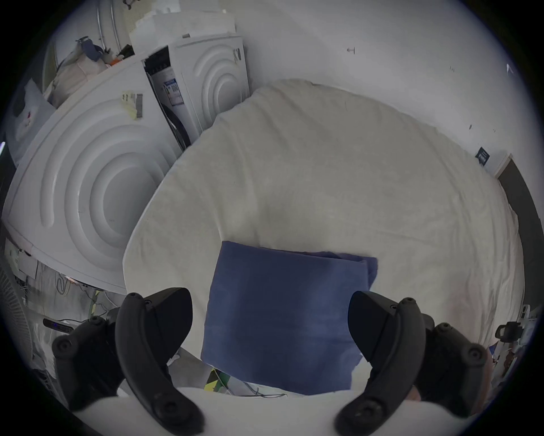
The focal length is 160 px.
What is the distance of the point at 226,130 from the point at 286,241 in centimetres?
37.6

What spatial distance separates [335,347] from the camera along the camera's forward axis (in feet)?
0.525

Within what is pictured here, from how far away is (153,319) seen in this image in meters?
0.049

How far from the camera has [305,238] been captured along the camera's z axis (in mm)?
257

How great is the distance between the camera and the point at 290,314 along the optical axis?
0.602 ft

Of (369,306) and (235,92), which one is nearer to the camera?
(369,306)

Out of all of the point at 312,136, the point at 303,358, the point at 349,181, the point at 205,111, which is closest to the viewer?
the point at 303,358

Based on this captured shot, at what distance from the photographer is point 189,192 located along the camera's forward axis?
0.315 meters

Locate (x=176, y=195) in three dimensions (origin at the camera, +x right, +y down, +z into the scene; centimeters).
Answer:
(-21.4, -5.1, 31.5)

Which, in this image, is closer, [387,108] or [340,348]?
[340,348]

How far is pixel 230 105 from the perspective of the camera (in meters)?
0.684

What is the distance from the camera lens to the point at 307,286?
199mm

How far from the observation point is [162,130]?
38.9 cm

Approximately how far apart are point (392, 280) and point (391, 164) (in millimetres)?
299

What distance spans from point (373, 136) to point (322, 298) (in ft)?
1.570

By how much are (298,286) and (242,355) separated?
0.400 feet

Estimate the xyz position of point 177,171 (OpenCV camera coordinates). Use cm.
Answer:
(-23.8, -11.8, 34.9)

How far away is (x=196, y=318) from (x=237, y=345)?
0.084 meters

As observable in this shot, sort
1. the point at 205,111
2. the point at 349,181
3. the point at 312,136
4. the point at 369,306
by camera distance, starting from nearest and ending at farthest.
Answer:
the point at 369,306 → the point at 349,181 → the point at 312,136 → the point at 205,111

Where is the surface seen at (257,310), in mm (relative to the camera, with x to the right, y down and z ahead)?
(-19, 119, 187)

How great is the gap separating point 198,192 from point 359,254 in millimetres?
329

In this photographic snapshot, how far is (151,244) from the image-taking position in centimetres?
26.3

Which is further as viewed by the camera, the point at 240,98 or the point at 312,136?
the point at 240,98
